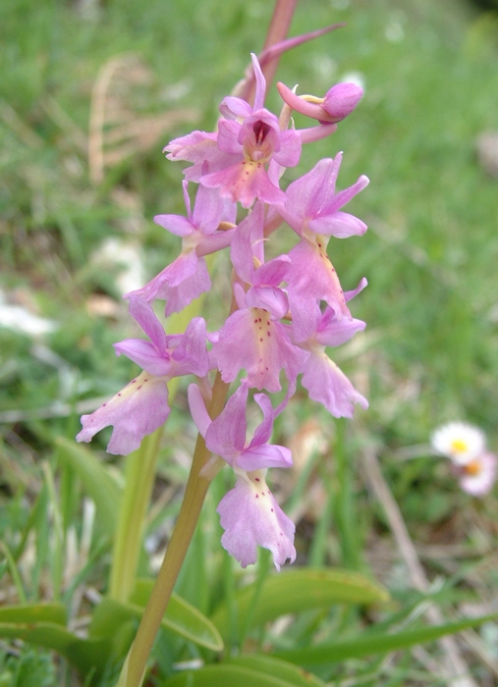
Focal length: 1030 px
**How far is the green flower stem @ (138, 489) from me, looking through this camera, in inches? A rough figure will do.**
roughly 7 in

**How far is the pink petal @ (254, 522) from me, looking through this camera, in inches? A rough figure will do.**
roughly 5 in

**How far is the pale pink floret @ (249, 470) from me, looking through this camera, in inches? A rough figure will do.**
roughly 5 in

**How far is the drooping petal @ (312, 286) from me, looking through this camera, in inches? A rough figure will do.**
roughly 5 in

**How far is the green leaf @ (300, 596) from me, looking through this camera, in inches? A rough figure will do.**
roughly 7 in

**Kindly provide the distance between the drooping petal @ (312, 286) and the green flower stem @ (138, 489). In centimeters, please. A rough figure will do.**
roughly 6 cm

